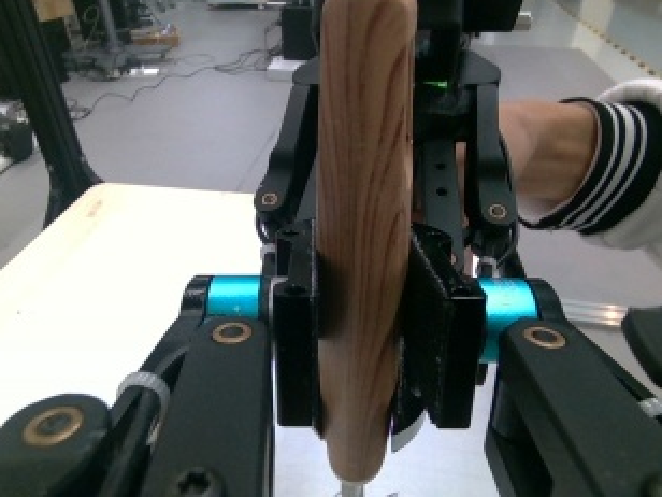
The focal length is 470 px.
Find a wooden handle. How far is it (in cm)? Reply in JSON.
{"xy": [368, 7], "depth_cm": 7.2}
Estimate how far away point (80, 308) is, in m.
0.492
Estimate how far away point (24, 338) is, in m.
0.460
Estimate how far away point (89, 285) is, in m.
0.523
